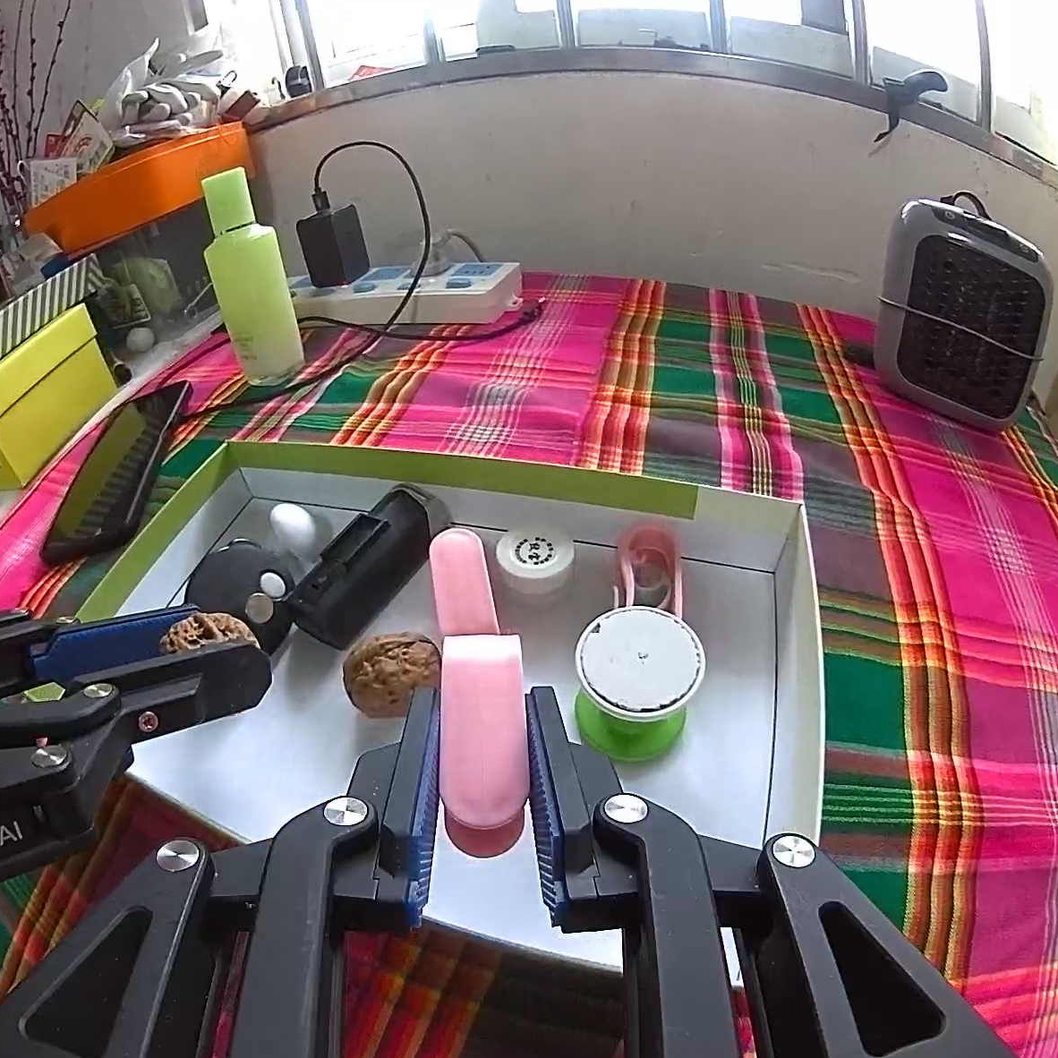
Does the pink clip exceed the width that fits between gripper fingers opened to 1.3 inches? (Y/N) N
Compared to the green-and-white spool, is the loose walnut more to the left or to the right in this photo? left
